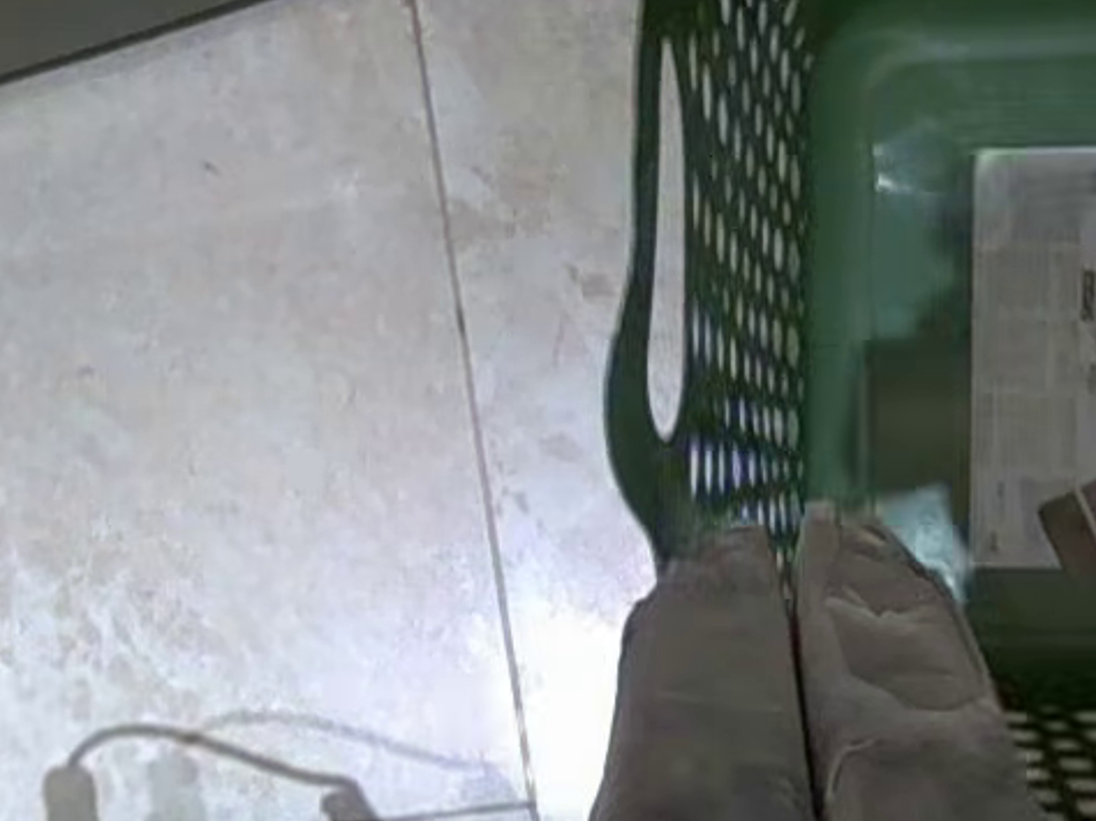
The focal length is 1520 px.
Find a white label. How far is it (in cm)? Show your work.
Position in the image: (1041, 417)
Edge pixels: (1050, 149), (1050, 565)
Span in pixels = 565 − 149 = 416 px
Actual span ≈ 18.3 cm
Depth = focal length × actual span ÷ span in pixels = 1520 × 18.3 ÷ 416 = 66.9 cm
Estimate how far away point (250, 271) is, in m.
0.73
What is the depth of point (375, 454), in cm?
72.3
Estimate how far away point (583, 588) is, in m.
0.71
